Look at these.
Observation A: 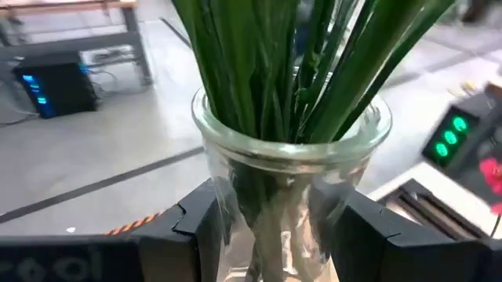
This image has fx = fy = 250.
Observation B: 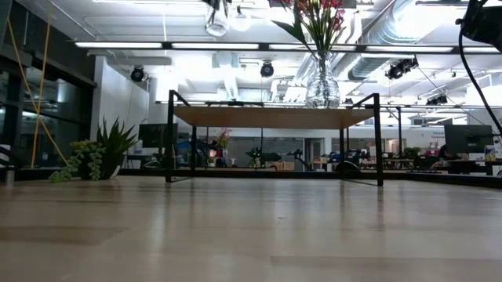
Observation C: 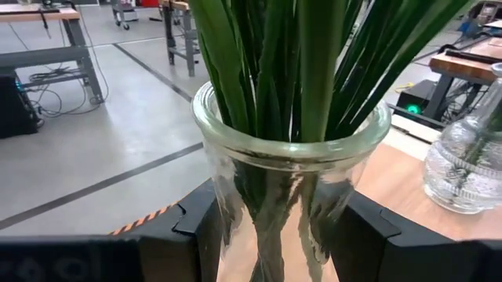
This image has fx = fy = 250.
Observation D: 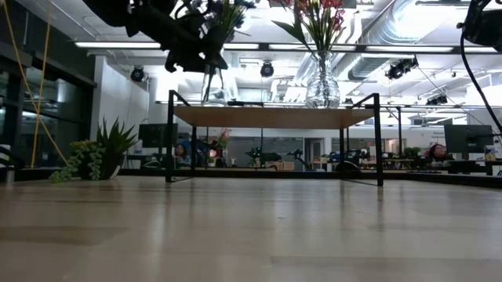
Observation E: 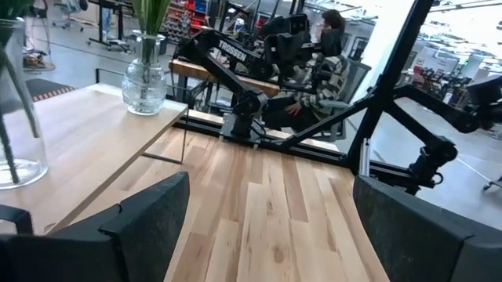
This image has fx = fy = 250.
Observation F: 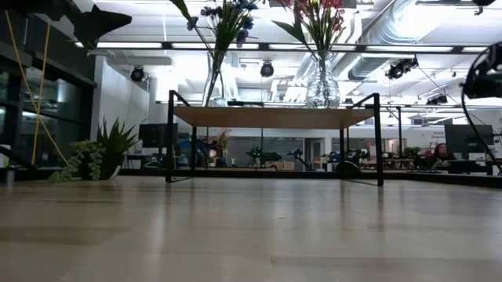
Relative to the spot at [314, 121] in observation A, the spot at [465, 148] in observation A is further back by 1.47 m.
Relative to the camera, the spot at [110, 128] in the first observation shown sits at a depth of 2.22 m.
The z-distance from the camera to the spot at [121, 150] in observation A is 2.03 m.
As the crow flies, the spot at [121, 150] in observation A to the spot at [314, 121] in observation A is 2.23 m.
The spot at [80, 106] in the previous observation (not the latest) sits 0.42 m from the camera.
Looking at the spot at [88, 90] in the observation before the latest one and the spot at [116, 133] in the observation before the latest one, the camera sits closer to the spot at [116, 133] in the observation before the latest one.
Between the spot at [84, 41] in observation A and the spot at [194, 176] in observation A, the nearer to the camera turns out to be the spot at [194, 176] in observation A.
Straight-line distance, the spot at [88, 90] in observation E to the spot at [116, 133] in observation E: 0.20 m.
